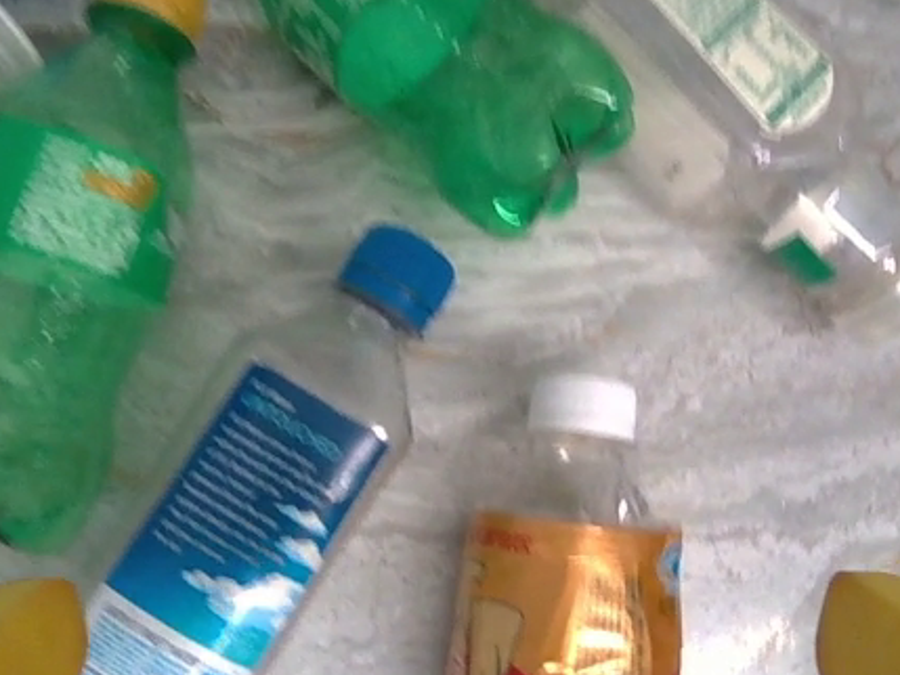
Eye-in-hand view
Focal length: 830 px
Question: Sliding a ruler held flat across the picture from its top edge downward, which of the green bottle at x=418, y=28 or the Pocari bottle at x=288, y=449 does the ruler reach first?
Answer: the green bottle

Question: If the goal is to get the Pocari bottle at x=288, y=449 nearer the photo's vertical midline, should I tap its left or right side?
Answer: left

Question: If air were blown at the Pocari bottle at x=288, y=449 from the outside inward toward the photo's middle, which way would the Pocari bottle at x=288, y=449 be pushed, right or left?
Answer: right

